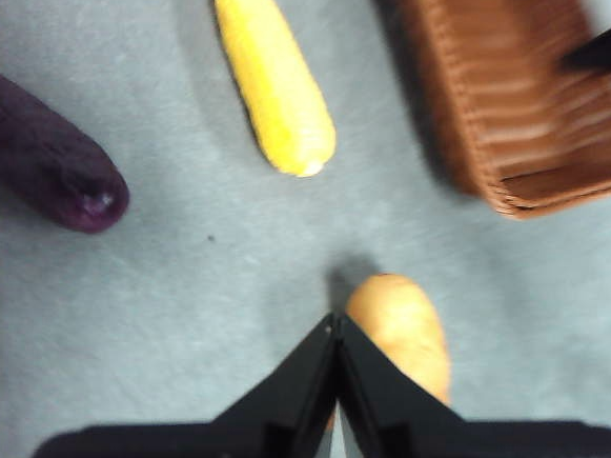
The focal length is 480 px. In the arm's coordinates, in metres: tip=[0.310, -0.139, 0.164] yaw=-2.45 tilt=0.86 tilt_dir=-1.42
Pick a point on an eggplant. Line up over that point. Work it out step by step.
Eggplant: pixel (44, 158)
Going straight down, the gripper lands at: (191, 368)
Offset right in the image ~ -0.082 m
Offset up in the image ~ 0.084 m
Image right, in the arm's axes = (cos(yaw), sin(yaw)) = (cos(-2.45), sin(-2.45)) = (-0.770, -0.638)
Image up, in the arm's axes = (-sin(yaw), cos(yaw)) = (0.638, -0.770)
Move = offset right * image right + offset up * image up = -0.082 * (-0.770, -0.638) + 0.084 * (0.638, -0.770) = (0.117, -0.012) m
Goal = tip + move = (0.310, -0.139) + (0.117, -0.012) = (0.427, -0.151) m
Length of the move = sqrt(0.117**2 + (-0.012)**2) = 0.118 m
Lined up before the move (within 0.02 m)? 0.118 >= 0.02, so no
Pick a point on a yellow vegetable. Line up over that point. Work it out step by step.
Yellow vegetable: pixel (289, 114)
Going straight down, the gripper lands at: (191, 368)
Offset right in the image ~ 0.033 m
Offset up in the image ~ 0.144 m
Image right, in the arm's axes = (cos(yaw), sin(yaw)) = (cos(-2.45), sin(-2.45)) = (-0.770, -0.638)
Image up, in the arm's axes = (-sin(yaw), cos(yaw)) = (0.638, -0.770)
Move = offset right * image right + offset up * image up = 0.033 * (-0.770, -0.638) + 0.144 * (0.638, -0.770) = (0.066, -0.132) m
Goal = tip + move = (0.310, -0.139) + (0.066, -0.132) = (0.376, -0.271) m
Length of the move = sqrt(0.066**2 + (-0.132)**2) = 0.148 m
Lined up before the move (within 0.02 m)? 0.148 >= 0.02, so no
